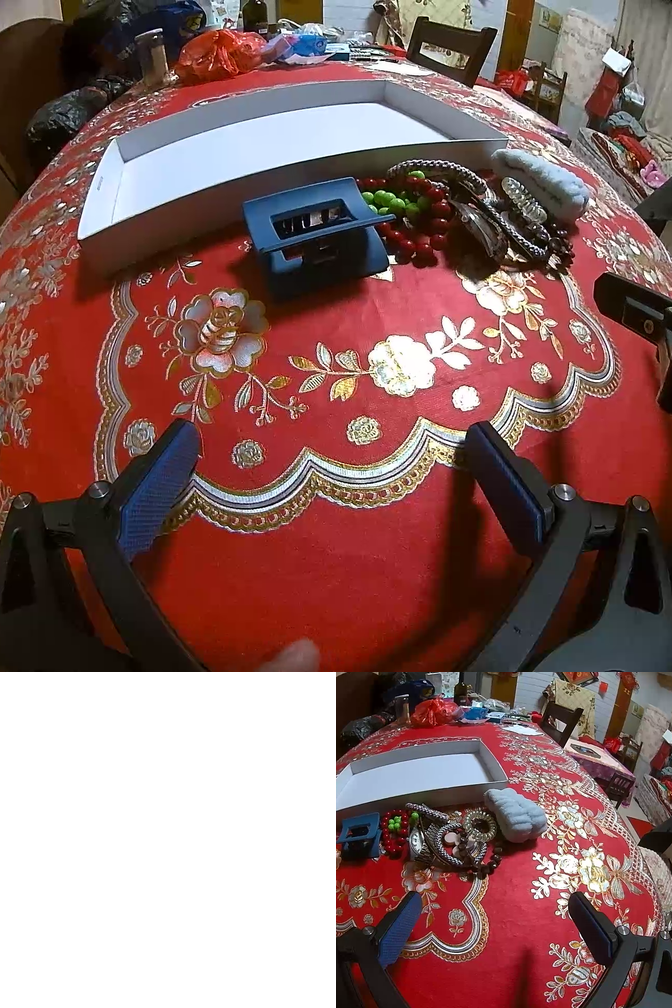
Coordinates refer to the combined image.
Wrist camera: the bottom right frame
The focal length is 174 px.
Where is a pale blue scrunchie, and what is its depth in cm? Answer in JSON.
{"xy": [516, 815], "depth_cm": 18.4}
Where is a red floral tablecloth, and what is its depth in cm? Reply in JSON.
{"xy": [514, 925], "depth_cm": 14.4}
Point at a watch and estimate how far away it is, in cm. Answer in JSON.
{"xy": [416, 841], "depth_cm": 16.9}
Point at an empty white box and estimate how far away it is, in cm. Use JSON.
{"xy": [412, 776], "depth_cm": 29.1}
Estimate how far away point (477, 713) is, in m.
0.597
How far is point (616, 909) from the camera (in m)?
0.155
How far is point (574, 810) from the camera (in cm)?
26.3
